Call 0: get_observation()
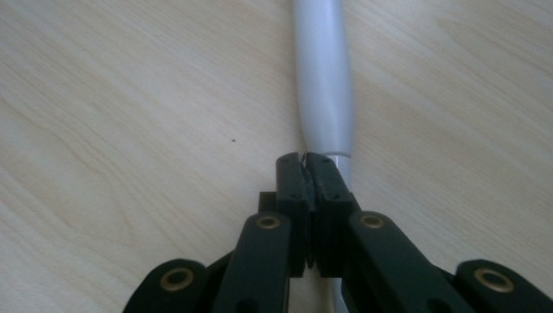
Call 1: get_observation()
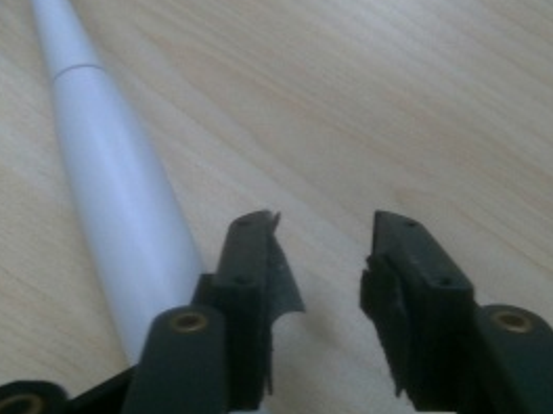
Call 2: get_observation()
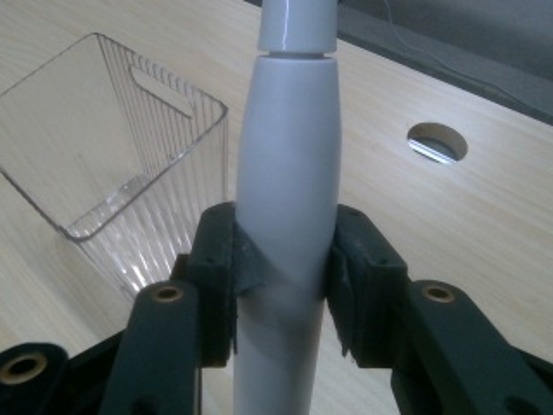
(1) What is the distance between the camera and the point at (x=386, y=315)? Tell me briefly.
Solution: The point at (x=386, y=315) is at a depth of 8 cm.
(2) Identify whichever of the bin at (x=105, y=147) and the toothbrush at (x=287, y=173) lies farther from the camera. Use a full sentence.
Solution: Measured from the camera, the farther of the bin at (x=105, y=147) and the toothbrush at (x=287, y=173) is the bin.
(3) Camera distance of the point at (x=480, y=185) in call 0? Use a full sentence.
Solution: The image puts the point at (x=480, y=185) in call 0 at a depth of 13 cm.
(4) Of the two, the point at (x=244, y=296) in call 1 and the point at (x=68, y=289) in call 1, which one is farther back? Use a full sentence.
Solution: Of the point at (x=244, y=296) in call 1 and the point at (x=68, y=289) in call 1, the more remote from the camera is the point at (x=68, y=289) in call 1.
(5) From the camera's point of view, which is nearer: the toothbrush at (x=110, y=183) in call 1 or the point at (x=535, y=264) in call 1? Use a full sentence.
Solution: Between the point at (x=535, y=264) in call 1 and the toothbrush at (x=110, y=183) in call 1, the nearer to the camera turns out to be the toothbrush at (x=110, y=183) in call 1.
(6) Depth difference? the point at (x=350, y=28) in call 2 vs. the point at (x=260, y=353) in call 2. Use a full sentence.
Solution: The depth gap between the point at (x=260, y=353) in call 2 and the farther point at (x=350, y=28) in call 2 is 160 cm.
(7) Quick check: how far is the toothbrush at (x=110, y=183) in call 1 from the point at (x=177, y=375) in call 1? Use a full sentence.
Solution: The estimated distance from the point at (x=177, y=375) in call 1 to the toothbrush at (x=110, y=183) in call 1 is 8 cm.
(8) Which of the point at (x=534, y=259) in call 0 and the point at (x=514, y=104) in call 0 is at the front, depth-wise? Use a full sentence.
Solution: Between the point at (x=534, y=259) in call 0 and the point at (x=514, y=104) in call 0, the one closer to the camera is the point at (x=534, y=259) in call 0.
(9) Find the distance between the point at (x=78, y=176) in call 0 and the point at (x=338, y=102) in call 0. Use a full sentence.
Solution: Taking depth into account, the point at (x=78, y=176) in call 0 and the point at (x=338, y=102) in call 0 are 12 cm apart.
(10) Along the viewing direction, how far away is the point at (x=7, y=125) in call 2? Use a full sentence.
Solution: The point at (x=7, y=125) in call 2 sits 19 cm from the camera.
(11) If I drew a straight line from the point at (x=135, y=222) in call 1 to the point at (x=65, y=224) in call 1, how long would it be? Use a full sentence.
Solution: The point at (x=135, y=222) in call 1 and the point at (x=65, y=224) in call 1 sit about 3 cm from each other.
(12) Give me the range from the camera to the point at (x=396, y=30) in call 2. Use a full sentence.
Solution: The distance between the lens and the point at (x=396, y=30) in call 2 is 170 cm.
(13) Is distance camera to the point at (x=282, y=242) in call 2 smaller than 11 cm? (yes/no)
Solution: yes
